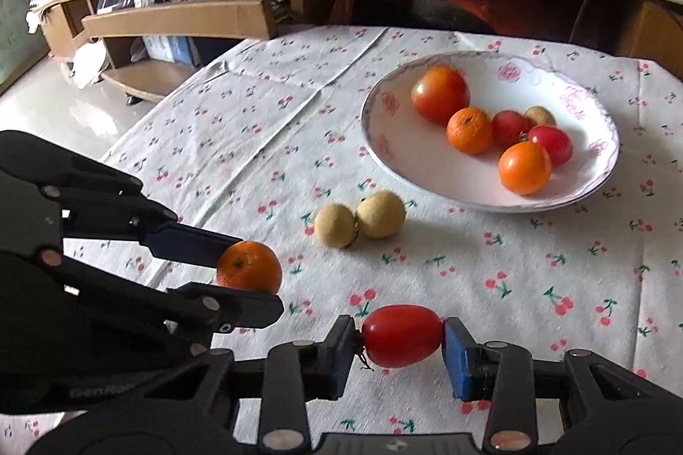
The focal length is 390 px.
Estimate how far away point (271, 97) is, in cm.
34.0
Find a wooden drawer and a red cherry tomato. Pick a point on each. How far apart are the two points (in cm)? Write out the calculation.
Wooden drawer: at (186, 18), depth: about 45.9 cm
Red cherry tomato: at (402, 335), depth: about 13.4 cm
Gap in the image plane: about 48.9 cm
Depth gap = 45.9 - 13.4 = 32.5 cm
Straight-line distance = sqrt(gap in the image plane^2 + depth gap^2) = sqrt(48.9^2 + 32.5^2) = 58.7 cm
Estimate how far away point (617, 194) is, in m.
0.245
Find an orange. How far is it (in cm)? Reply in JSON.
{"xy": [248, 266], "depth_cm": 16.8}
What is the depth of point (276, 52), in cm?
40.6
